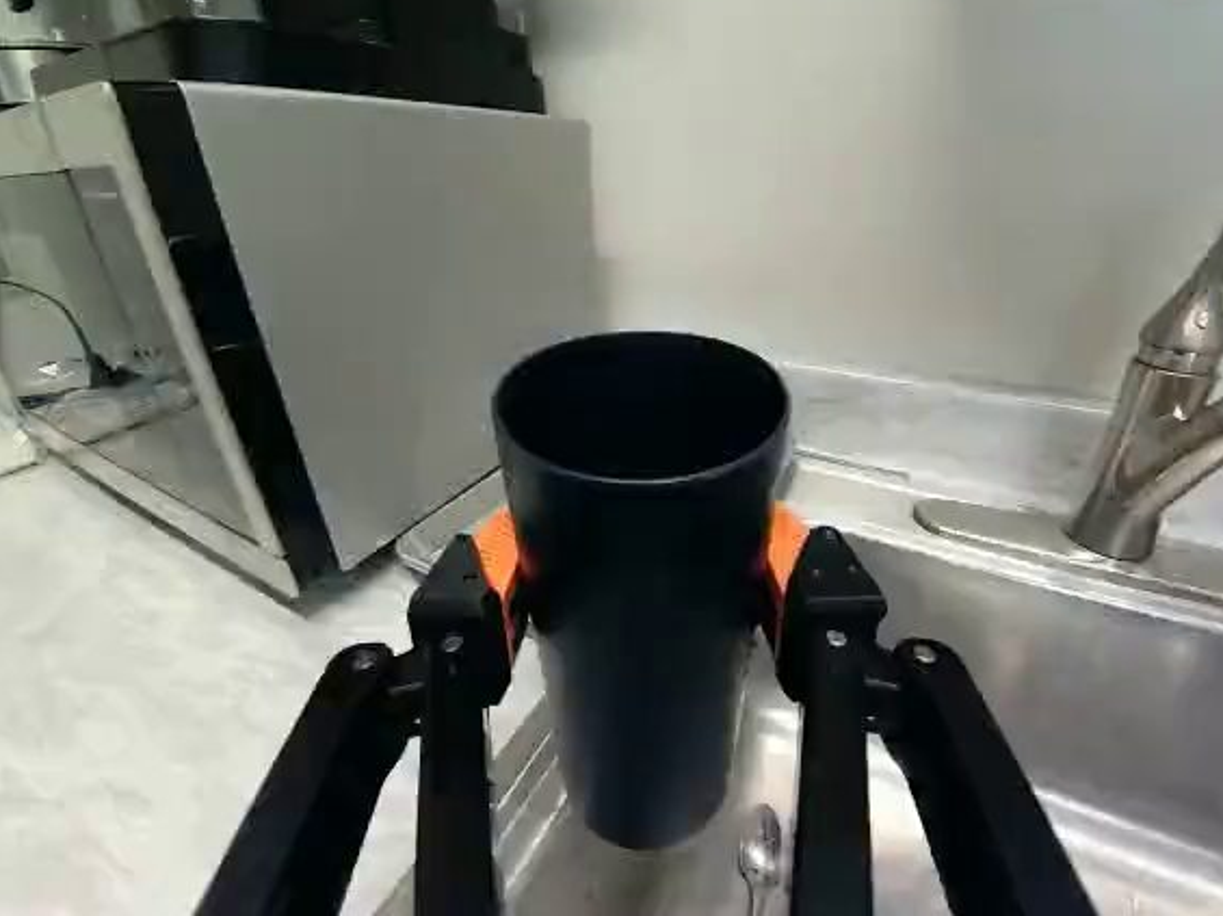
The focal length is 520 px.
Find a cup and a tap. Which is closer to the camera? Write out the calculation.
Cup: pixel (641, 438), depth ≈ 18.4 cm
Tap: pixel (1169, 438), depth ≈ 32.2 cm
Compare the depths: 18.4 < 32.2
Answer: cup
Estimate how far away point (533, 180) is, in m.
0.44
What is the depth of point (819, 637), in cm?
12.2
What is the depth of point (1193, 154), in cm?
36.2
